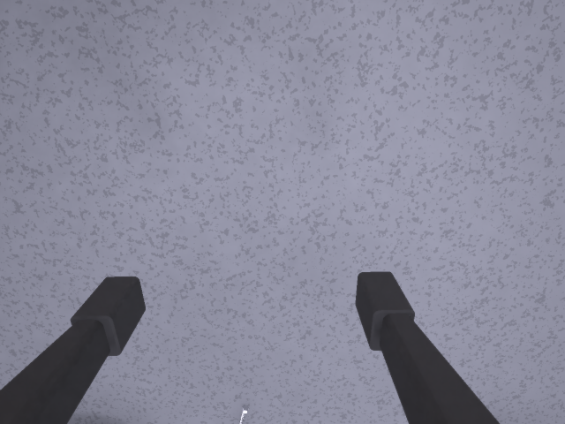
1. Need depth of the bolt @ (x=244, y=413) from the camera.
241 millimetres, roughly.
2. I'm trying to tell which is farther from the camera, the spot at (x=24, y=215) or the spot at (x=344, y=24).
The farther one is the spot at (x=24, y=215).
3. What's the camera's distance to the spot at (x=419, y=122)?
It's roughly 171 millimetres from the lens.
4. camera to the spot at (x=392, y=71) distance pls
About 162 millimetres.
5. Report the depth value at the spot at (x=165, y=360).
I'd estimate 228 millimetres.
